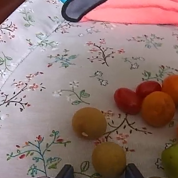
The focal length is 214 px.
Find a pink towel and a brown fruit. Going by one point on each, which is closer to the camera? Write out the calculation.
Pink towel: pixel (158, 9), depth ≈ 32.1 cm
Brown fruit: pixel (108, 160), depth ≈ 15.4 cm
Compare the depths: 15.4 < 32.1
Closer: brown fruit
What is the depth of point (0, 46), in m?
0.247
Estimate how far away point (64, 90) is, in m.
0.225
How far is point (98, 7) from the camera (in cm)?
30.7
